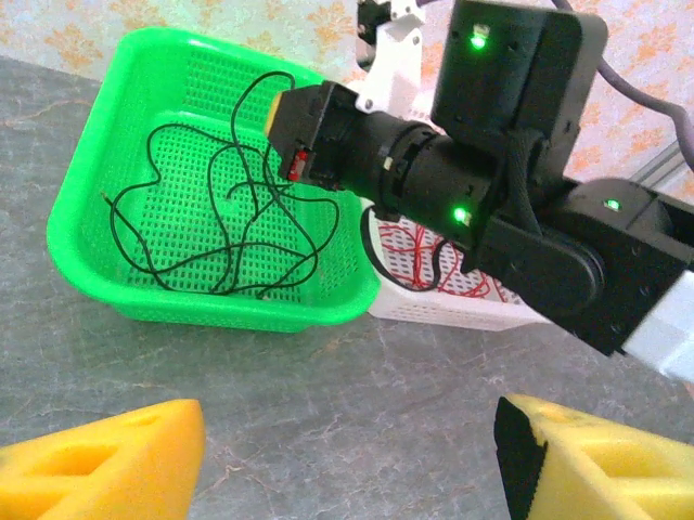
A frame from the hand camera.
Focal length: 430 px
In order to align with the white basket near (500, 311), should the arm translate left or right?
right

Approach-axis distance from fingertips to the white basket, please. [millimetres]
282

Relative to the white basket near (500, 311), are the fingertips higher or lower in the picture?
lower

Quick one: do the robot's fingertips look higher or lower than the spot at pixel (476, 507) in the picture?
higher

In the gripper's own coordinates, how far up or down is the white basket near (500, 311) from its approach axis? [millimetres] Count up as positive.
-151

